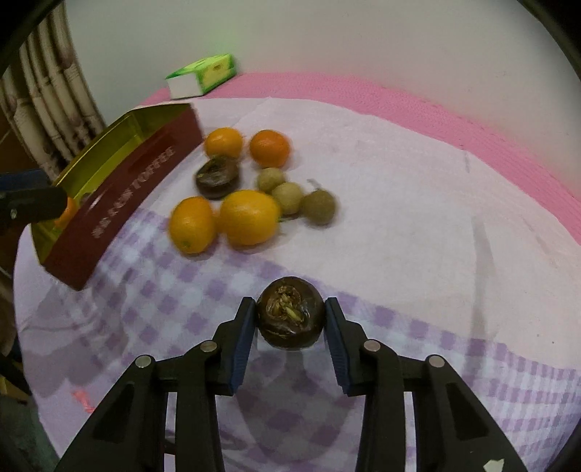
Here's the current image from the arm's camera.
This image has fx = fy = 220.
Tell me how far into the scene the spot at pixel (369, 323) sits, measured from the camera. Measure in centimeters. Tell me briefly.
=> 12.3 centimetres from the camera.
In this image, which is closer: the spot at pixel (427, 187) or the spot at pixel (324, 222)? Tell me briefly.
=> The spot at pixel (324, 222), it seems.
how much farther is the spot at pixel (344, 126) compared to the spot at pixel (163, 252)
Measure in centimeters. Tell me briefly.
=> Approximately 8.2 centimetres.
